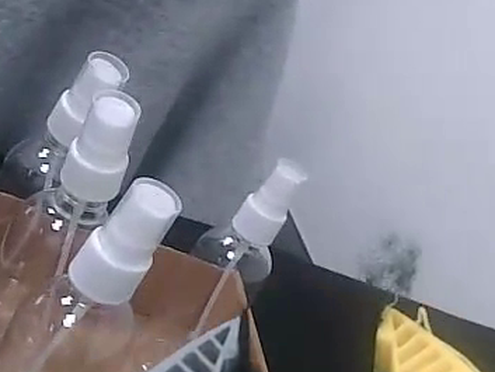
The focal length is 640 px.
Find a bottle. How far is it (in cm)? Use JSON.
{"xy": [69, 339], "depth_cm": 22.7}
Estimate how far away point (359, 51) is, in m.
1.379
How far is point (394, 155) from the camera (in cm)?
122.0
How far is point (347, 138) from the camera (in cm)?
135.6
